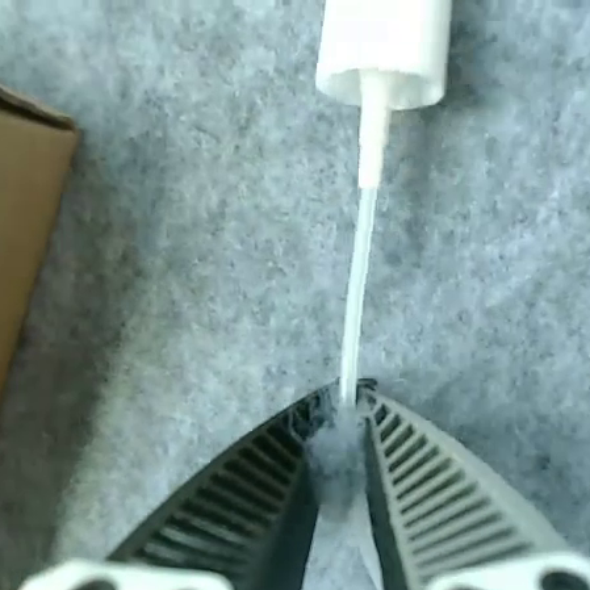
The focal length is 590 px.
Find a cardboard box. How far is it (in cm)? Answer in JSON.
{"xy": [5, 147], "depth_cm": 11.0}
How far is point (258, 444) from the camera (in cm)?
11.0
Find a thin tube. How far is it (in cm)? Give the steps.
Position in the image: (350, 351)
Opposite edges: (344, 410), (368, 188)
Size in the image = √((368 - 344)² + (410 - 188)²) = 223 px
Physical size ≈ 4.6 cm
Distance from the camera = focal length · physical size / size in the image = 590 · 4.6 / 223 = 12.2 cm
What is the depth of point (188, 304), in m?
0.131
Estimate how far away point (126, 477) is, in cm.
13.9
